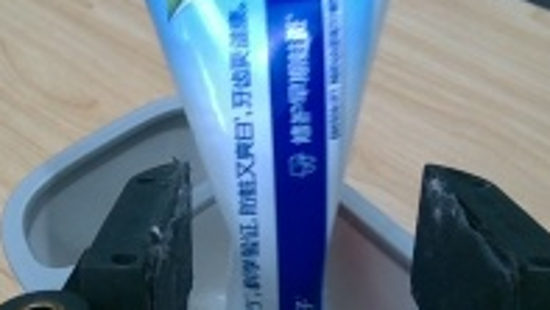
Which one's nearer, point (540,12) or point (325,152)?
point (325,152)
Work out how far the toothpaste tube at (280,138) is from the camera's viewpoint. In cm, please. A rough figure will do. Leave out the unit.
11
